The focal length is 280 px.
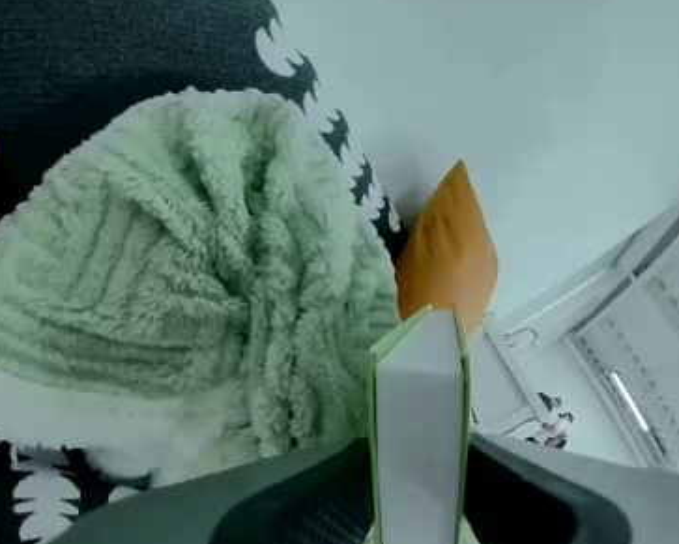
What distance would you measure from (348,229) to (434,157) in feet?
0.931

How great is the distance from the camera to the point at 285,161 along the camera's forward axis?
0.528 feet

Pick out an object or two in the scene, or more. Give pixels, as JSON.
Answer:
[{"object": "book", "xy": [418, 481]}]

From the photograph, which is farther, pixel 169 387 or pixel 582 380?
pixel 582 380

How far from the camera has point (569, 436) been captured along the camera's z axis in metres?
3.365

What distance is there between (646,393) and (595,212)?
4.528 meters

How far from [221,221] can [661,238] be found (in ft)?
9.699

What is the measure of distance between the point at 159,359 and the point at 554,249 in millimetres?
1092

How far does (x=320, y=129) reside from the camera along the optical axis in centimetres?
25.2

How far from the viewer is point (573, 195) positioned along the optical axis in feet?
1.897

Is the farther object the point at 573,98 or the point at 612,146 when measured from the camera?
the point at 612,146

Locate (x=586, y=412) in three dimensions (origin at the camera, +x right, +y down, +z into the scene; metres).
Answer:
(4.201, 2.460, 3.357)

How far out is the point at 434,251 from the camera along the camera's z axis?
36.4cm

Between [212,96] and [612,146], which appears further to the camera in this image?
[612,146]

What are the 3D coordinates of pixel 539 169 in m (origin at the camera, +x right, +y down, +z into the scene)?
(0.392, -0.222, 0.468)

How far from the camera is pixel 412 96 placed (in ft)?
1.022

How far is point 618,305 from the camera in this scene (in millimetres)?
2486

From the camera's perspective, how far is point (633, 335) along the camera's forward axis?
8.361 feet
